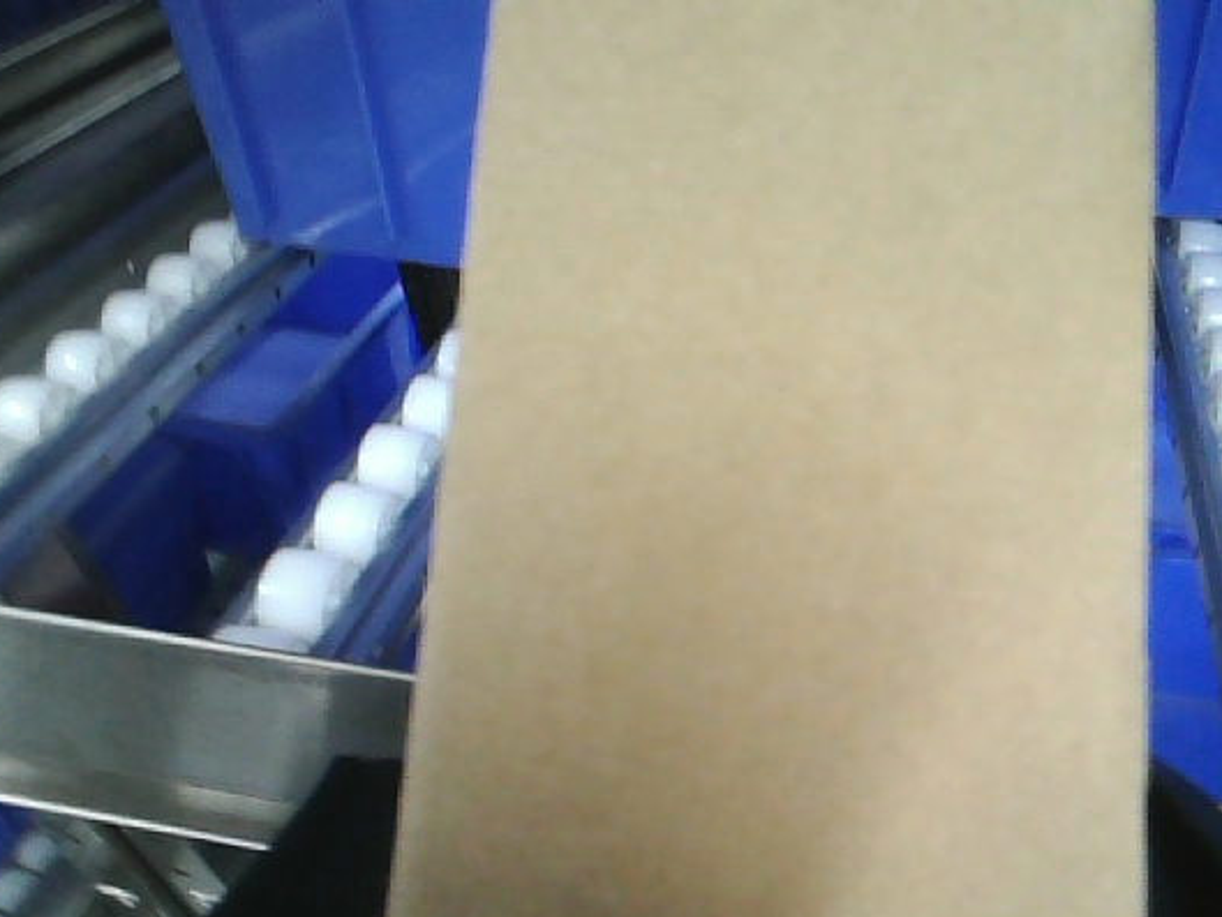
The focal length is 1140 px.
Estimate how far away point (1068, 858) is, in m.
0.079
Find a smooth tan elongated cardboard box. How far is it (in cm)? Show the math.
Pixel: (772, 830)
Opposite edges: (437, 551), (1142, 557)
Apparent size = √((1142 - 437)² + (557 - 551)²) = 705 px
Actual size ≈ 5.0 cm
Distance from the camera = focal length · actual size / apparent size = 1140 · 5.0 / 705 = 8.1 cm
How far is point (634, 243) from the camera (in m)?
0.083
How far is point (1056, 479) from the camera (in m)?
0.079
